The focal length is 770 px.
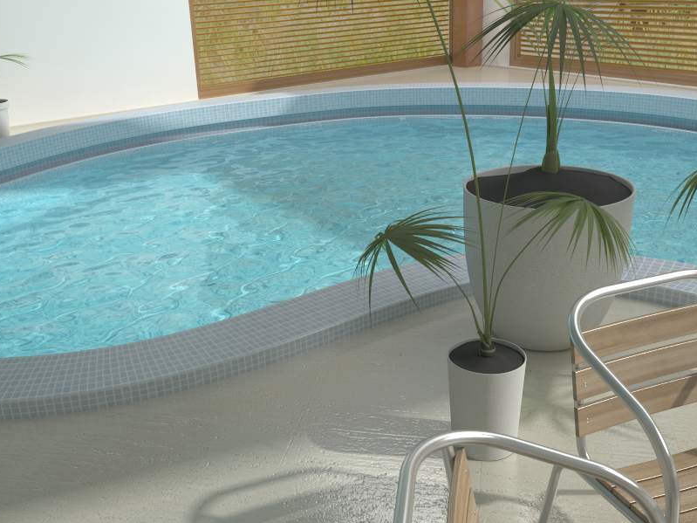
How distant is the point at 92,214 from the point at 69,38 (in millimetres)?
3165

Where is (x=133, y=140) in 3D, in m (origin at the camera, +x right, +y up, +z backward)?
(-2.32, 1.30, -8.22)

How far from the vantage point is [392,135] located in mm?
8253

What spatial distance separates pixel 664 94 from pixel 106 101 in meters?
6.00

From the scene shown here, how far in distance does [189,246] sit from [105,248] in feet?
1.95

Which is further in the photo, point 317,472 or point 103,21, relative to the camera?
point 103,21

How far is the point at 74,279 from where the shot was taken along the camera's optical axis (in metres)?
4.75

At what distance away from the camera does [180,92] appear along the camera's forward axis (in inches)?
358

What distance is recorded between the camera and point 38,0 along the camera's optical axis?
26.1 ft

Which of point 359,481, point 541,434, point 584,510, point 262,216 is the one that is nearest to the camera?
point 584,510

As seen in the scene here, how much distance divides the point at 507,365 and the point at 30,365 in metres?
1.85

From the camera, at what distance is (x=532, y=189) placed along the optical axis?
297cm

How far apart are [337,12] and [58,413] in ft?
47.3

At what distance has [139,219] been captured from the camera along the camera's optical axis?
5.85 metres

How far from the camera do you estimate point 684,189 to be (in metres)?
2.71

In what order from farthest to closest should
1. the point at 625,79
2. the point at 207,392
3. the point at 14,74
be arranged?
the point at 625,79, the point at 14,74, the point at 207,392

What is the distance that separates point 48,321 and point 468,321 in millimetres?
2300

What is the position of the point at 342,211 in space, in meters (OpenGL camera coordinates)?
(-0.05, 0.38, -5.84)

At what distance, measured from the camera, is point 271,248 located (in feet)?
16.9

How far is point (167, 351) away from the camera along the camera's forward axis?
310cm

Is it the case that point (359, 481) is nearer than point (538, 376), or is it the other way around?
point (359, 481)

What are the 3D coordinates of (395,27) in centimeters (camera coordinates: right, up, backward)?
(97, 485, -1599)

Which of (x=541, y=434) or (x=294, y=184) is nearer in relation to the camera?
(x=541, y=434)
